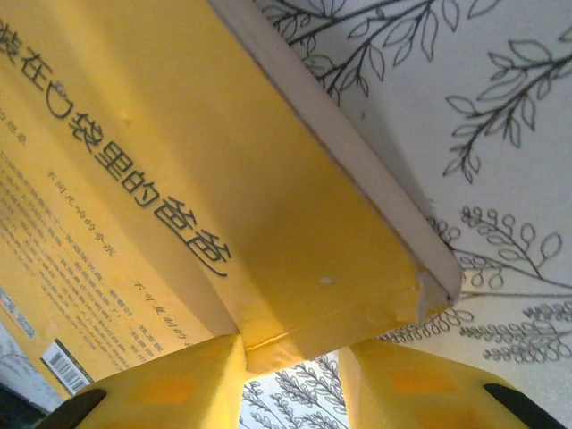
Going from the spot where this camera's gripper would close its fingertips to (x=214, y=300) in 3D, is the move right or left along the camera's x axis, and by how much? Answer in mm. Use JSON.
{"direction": "left", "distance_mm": 21}

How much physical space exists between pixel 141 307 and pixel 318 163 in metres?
0.07

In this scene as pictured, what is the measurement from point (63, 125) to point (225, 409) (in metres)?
0.08

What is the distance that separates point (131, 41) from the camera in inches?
2.77

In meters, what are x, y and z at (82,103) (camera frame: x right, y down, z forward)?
(-0.049, -0.026, 0.082)

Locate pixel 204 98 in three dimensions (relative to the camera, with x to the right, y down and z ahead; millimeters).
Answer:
(-17, -23, 69)

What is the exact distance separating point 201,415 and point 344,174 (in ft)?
0.16

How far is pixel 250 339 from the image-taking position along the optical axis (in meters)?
0.09

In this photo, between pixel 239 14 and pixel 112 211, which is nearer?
pixel 239 14

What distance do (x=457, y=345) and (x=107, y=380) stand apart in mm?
72

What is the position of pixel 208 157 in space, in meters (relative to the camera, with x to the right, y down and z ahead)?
(-0.017, -0.012, 0.074)

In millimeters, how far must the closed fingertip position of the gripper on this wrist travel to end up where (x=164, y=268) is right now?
40

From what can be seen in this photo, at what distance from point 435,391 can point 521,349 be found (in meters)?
0.02

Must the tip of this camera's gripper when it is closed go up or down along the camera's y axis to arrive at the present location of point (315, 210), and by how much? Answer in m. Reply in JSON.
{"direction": "up", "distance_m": 0.036}

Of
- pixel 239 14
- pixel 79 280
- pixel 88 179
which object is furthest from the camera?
pixel 79 280

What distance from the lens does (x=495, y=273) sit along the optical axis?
0.07 metres

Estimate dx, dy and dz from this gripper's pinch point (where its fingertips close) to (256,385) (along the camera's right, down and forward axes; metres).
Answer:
(-0.012, 0.023, 0.025)

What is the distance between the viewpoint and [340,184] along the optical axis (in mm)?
66

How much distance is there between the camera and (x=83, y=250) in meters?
0.11

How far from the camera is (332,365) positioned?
97 millimetres

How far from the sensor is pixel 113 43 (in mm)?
72

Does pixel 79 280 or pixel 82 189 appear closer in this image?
pixel 82 189

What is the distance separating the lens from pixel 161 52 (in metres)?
0.07

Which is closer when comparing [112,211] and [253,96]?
[253,96]

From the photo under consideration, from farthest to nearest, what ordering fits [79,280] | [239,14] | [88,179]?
[79,280], [88,179], [239,14]

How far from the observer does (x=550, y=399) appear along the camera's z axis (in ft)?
0.23

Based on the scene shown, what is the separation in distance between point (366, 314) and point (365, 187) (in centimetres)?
2.8
